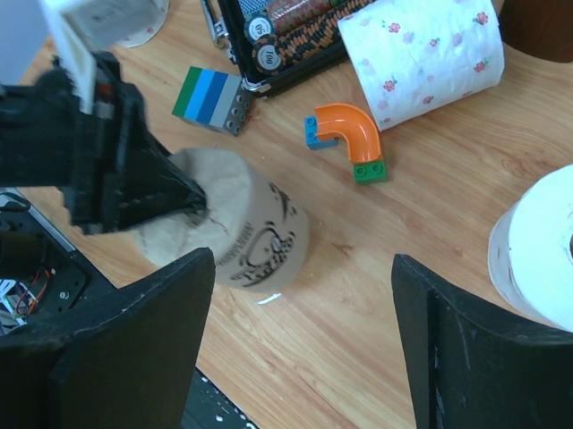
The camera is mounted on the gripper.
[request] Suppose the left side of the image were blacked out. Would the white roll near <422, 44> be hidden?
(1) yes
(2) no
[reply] (2)
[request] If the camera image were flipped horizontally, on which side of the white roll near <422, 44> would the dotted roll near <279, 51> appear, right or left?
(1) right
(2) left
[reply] (1)
